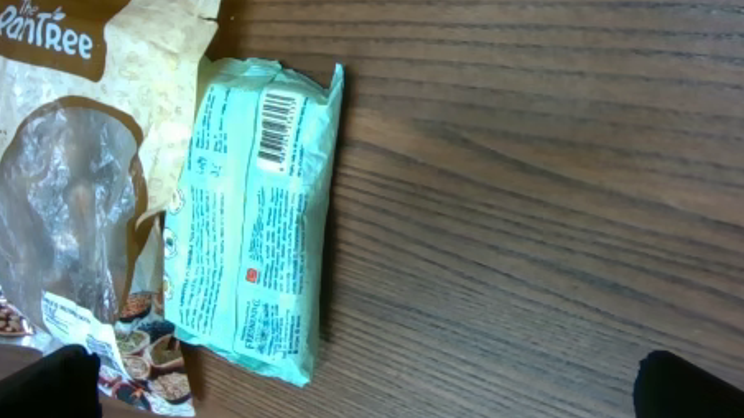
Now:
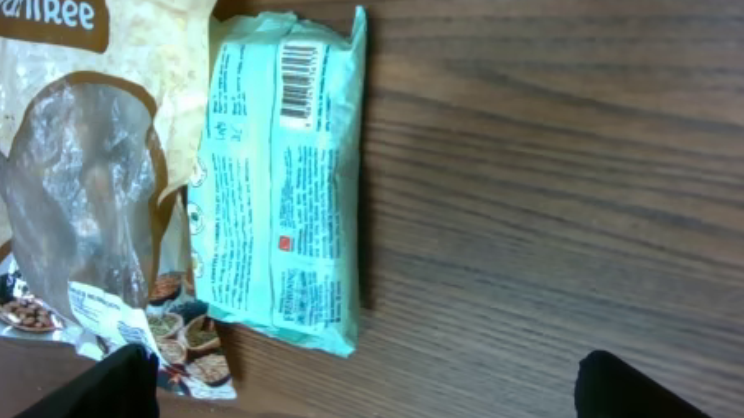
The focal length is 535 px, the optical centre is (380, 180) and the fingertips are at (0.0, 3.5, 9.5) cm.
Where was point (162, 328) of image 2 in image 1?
[128, 344]
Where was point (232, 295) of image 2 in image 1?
[199, 319]
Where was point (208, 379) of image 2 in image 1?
[169, 396]
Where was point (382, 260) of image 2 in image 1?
[343, 297]
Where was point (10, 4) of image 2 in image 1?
[14, 27]
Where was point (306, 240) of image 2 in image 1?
[272, 275]
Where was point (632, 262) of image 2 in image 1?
[571, 320]
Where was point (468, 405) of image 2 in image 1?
out of view
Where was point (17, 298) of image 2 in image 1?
out of view
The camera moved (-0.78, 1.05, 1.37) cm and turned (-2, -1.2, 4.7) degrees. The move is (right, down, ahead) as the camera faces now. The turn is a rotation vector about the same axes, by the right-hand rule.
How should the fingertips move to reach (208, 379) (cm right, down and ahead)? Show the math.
In image 1: (169, 396)
Lens distortion: small, but the shift is too small to rely on once the turn is undone
Estimated depth ~ 24.6 cm
Right of the camera = (x - centre x) * depth / focal length = (208 - 380) * 24.6 / 535 = -7.9 cm
Down from the camera = (y - centre y) * depth / focal length = (379 - 180) * 24.6 / 535 = 9.2 cm
From the fingertips = (right, down, depth) - fingertips = (-7.9, 9.2, 24.6) - (0.0, 3.5, 9.5) = (-7.9, 5.7, 15.1) cm
Would closing now pinch that exact spot? no
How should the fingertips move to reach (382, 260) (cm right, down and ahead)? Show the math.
In image 1: (343, 297)
Lens distortion: small
With the camera's turn undone = (343, 297) rotated by (2, 1.2, -4.7) degrees = (363, 280)
Parallax in y = 280 - 260 = 20 px
Pixels from centre = 280 - 180 = 100 px
Depth = (focal length * move down - pixels from centre * move ahead) / parallax = (535 * 1.05 - 100 * 1.37) / 20 = (561.75 - 137) / 20 = 424.75 / 20 = 21.2 cm
Right of the camera = (x - centre x) * depth / focal length = (382 - 380) * 21.2 / 535 = 0.1 cm
Down from the camera = (y - centre y) * depth / focal length = (260 - 180) * 21.2 / 535 = 3.2 cm
From the fingertips = (right, down, depth) - fingertips = (0.1, 3.2, 21.2) - (0.0, 3.5, 9.5) = (0.1, -0.3, 11.7) cm
Would closing now pinch that exact spot? no
